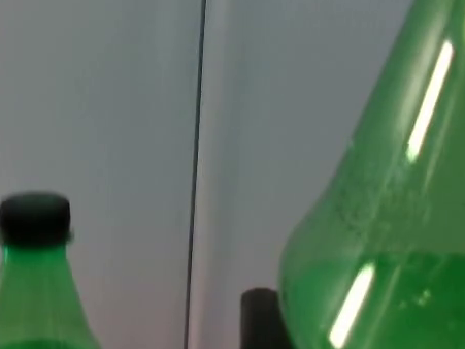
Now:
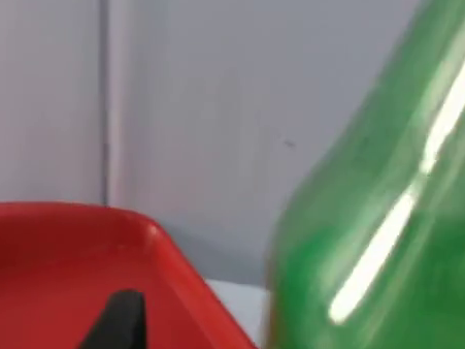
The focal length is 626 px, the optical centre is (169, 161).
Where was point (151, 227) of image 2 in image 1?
out of view
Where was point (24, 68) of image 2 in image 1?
[130, 286]
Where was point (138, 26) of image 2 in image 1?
[217, 267]
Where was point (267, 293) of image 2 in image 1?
out of view
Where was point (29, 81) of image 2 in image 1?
[133, 295]
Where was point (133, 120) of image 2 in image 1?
[208, 332]
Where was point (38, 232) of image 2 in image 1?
out of view
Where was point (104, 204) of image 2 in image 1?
out of view
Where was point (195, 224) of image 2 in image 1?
out of view
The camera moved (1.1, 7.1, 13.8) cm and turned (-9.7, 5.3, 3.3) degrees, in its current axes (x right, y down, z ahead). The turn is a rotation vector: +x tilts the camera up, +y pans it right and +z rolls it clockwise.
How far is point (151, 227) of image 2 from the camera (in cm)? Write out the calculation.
In image 1: out of view, so can't triangulate
Estimated depth ≈ 37.5 cm
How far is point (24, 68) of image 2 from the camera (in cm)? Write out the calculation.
In image 1: (130, 286)
Lens distortion: small
Without the rotation = (130, 286) rotated by (9.7, -5.3, -3.3) degrees = (77, 183)
Disparity in y = 183 - 68 = 115 px
Pixels from centre = 183 - 161 = 22 px
Depth = (focal length × move down - pixels from centre × move ahead) / disparity = (626 × 7.1 - 22 × 13.8) / 115 = (4444.6 - 303.6) / 115 = 4141 / 115 = 36.0 cm
